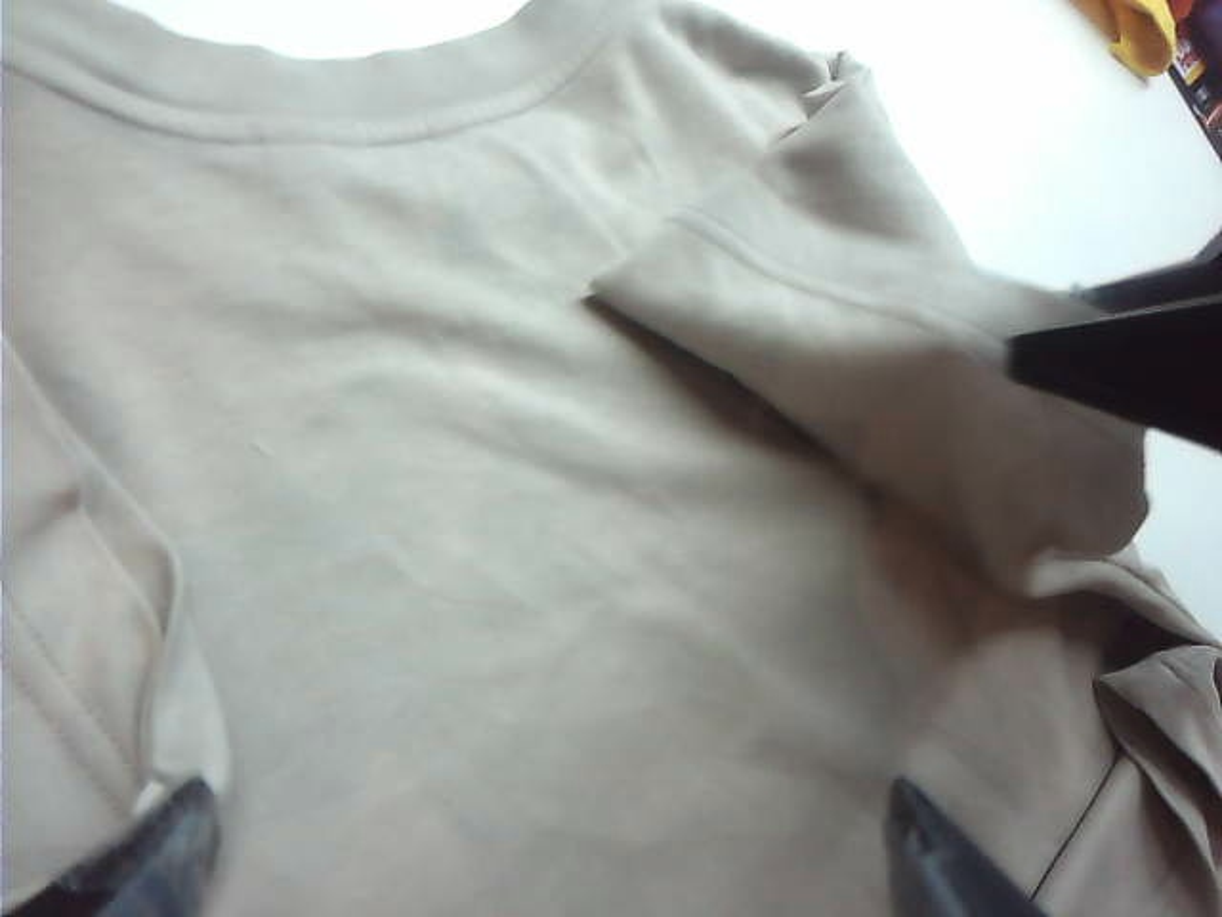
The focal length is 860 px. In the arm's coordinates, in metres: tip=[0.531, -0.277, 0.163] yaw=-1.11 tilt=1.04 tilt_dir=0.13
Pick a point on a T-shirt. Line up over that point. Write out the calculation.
T-shirt: at (480, 537)
Spot straight below the gripper: (320, 833)
Error right in the picture: about 0.026 m
Error up in the picture: about 0.070 m
Picture right, in the arm's axes = (cos(yaw), sin(yaw)) = (cos(-1.11), sin(-1.11)) = (0.445, -0.896)
Picture up, in the arm's axes = (-sin(yaw), cos(yaw)) = (0.896, 0.445)
Move = error right * picture right + error up * picture up = 0.026 * (0.445, -0.896) + 0.070 * (0.896, 0.445) = (0.074, 0.008) m
Target = tip + move = (0.531, -0.277) + (0.074, 0.008) = (0.605, -0.269) m
Distance to move = sqrt(0.074^2 + 0.008^2) = 0.074 m
Lined up before the move (within 0.02 m)? 0.074 >= 0.02, so no
